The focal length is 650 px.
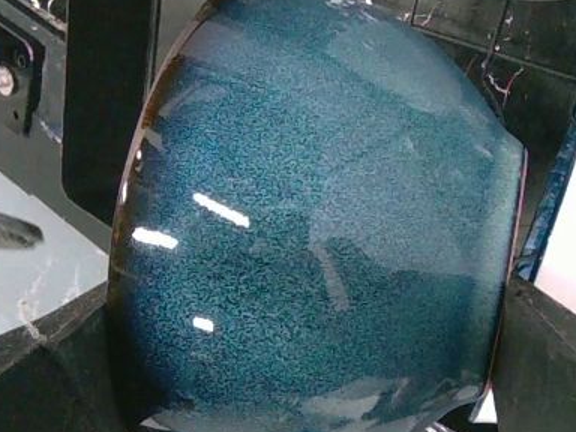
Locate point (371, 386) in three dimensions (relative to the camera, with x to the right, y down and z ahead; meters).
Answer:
(0.015, 0.030, 0.114)

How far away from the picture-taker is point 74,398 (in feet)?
0.342

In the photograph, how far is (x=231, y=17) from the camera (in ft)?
0.419

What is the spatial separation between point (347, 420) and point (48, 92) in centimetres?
38.4

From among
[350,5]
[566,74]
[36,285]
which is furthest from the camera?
[36,285]

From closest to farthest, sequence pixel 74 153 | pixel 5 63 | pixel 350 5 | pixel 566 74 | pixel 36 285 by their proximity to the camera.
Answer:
1. pixel 350 5
2. pixel 566 74
3. pixel 74 153
4. pixel 5 63
5. pixel 36 285

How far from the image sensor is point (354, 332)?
0.112 metres

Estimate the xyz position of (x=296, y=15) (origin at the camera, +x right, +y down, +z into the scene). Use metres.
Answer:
(0.002, -0.039, 0.128)

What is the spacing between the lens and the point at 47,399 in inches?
3.76

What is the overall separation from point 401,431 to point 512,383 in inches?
0.92

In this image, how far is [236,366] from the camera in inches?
4.33

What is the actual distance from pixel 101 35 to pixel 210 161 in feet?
0.745

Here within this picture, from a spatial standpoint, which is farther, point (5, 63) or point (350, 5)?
point (5, 63)

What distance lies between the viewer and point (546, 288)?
145 mm

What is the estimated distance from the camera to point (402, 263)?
0.372 ft

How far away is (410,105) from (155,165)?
4.7 cm

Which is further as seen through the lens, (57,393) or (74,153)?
(74,153)

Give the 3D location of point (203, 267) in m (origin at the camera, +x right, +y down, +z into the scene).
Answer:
(-0.014, 0.009, 0.110)

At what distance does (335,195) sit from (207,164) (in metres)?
0.022

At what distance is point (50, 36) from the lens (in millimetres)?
425

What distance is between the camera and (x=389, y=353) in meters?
0.114

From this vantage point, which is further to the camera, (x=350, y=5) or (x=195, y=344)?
(x=350, y=5)
